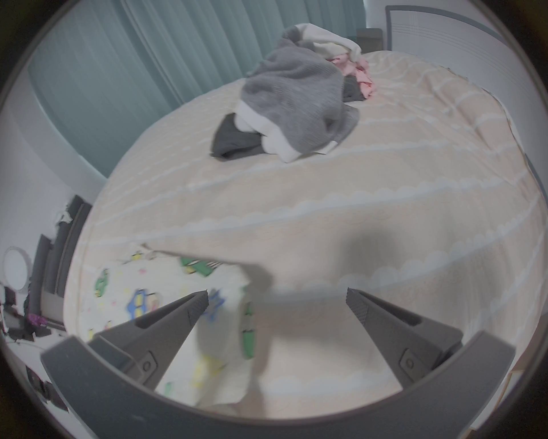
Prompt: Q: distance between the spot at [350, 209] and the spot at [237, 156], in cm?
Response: 17.9

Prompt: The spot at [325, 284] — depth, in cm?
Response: 11.0

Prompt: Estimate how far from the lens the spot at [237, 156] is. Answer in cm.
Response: 21.7

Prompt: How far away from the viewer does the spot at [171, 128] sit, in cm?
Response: 50.4

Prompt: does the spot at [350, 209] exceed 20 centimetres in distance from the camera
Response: No.

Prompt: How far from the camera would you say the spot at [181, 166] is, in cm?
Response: 26.6

